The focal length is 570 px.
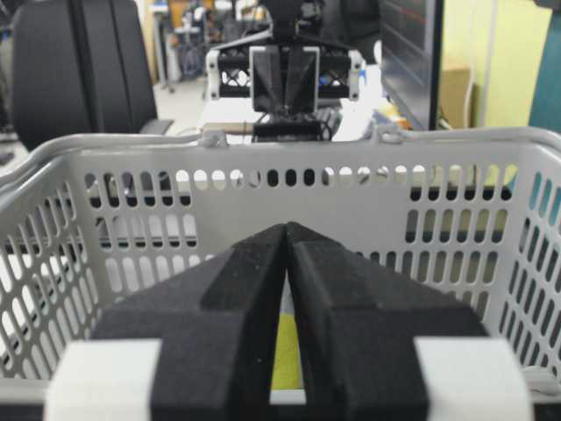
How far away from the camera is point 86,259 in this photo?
1.424ft

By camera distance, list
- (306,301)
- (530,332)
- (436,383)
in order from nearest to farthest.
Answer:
(436,383) → (306,301) → (530,332)

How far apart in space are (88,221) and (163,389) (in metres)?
0.375

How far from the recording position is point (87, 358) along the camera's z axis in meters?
0.080

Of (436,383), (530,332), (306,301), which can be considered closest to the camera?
(436,383)

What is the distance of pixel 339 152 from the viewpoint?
0.412 meters

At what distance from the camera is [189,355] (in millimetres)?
79

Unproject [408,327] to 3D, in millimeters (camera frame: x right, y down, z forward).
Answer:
(19, 15, 81)

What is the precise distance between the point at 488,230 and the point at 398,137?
0.103m

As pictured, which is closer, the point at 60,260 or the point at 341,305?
the point at 341,305

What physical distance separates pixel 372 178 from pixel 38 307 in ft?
0.800

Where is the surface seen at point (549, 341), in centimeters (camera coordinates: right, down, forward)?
(17.3, 7.8, 36.1)

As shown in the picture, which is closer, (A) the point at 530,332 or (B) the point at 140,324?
(B) the point at 140,324

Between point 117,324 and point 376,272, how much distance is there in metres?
0.048

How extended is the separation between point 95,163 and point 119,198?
0.111 feet

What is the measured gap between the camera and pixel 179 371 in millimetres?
78

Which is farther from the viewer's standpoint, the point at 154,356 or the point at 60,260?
the point at 60,260

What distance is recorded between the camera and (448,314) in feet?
0.275

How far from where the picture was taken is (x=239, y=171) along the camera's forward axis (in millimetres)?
421

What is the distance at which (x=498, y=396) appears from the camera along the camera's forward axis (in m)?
0.077

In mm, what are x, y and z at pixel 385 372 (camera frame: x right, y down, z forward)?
(15, 21, 77)

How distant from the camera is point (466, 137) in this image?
1.326 ft

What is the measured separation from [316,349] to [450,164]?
33.5 centimetres
